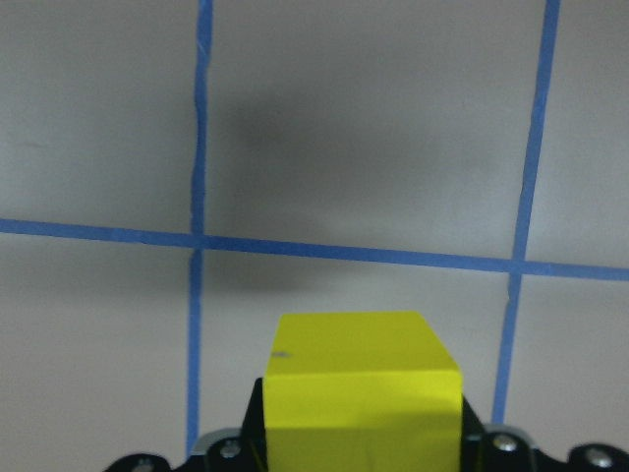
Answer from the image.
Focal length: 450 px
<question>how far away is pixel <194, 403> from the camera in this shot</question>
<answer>It's 13.4 inches away.</answer>
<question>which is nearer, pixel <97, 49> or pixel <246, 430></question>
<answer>It looks like pixel <246, 430> is nearer.</answer>
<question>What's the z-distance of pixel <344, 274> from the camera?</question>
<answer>Pixel <344, 274> sits about 12.9 inches away.</answer>
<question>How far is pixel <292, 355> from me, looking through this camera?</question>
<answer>The depth is 4.9 inches.</answer>
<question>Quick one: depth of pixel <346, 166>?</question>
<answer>Somewhere near 12.6 inches.</answer>
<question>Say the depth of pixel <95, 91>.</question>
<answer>That's 12.1 inches.</answer>
